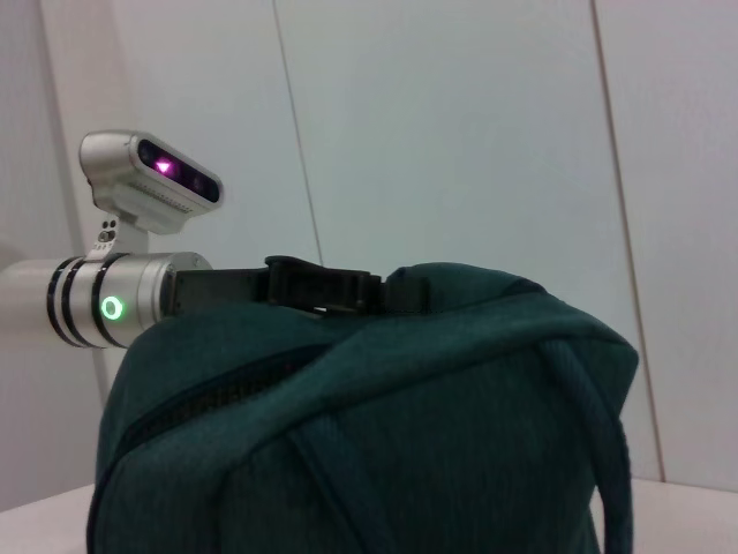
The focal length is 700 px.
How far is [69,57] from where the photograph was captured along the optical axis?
118.9 cm

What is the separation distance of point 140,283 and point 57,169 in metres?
1.014

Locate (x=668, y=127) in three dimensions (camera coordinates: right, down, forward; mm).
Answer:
(189, -98, 457)

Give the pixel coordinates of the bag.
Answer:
(369,439)

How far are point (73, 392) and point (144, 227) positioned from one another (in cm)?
86.9

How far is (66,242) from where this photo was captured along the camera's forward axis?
1.287 m

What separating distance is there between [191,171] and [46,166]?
37.33 inches

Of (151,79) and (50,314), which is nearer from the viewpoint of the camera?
(50,314)

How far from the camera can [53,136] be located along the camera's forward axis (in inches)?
50.82

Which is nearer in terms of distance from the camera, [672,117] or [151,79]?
[672,117]

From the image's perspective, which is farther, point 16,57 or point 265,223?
point 16,57

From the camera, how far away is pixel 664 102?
45.5 cm

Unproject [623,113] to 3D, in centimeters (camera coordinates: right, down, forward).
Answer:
(16.7, -11.2, 47.6)

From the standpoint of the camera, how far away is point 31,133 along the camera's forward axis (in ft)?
4.193

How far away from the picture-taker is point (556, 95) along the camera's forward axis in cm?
50.9

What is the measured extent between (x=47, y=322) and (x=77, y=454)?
0.889m

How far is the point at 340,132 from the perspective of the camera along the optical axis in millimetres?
693

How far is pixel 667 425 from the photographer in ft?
1.635
